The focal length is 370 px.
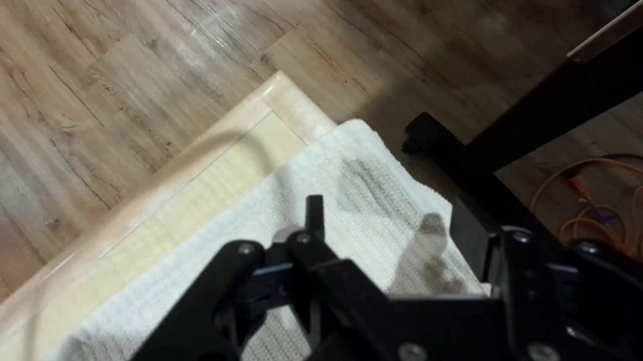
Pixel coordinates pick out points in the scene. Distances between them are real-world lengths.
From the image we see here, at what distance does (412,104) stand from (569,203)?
486 mm

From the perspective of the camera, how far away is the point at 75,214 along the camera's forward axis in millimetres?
997

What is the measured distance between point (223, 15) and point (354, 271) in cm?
120.2

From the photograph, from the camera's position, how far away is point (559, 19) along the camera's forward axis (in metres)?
1.073

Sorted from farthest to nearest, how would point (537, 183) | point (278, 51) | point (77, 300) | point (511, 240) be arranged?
point (278, 51), point (537, 183), point (77, 300), point (511, 240)

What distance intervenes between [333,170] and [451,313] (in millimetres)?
131

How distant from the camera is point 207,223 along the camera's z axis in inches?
8.06

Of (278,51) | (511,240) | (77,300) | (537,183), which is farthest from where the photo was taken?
(278,51)

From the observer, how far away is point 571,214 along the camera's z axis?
958 millimetres

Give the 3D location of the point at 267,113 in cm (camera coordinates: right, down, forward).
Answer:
(-3.4, -4.1, 22.1)

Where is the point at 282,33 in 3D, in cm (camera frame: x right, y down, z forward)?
(-12.4, -44.2, 110.2)

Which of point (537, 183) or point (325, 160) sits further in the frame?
point (537, 183)

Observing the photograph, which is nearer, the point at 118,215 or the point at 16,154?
the point at 118,215

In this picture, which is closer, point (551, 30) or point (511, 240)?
point (511, 240)

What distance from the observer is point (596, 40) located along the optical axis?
332 mm

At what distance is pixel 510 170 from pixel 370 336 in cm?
104.2

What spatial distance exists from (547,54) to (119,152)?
1.248 metres

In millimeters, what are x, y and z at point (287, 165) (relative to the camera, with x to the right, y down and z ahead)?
(-21, -9, 214)

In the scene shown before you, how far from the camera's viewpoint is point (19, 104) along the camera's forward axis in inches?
42.82

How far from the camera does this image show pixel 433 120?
3.153ft

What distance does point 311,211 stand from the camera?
0.146m

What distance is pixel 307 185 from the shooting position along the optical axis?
0.211 meters

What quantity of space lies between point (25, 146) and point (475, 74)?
4.260 feet
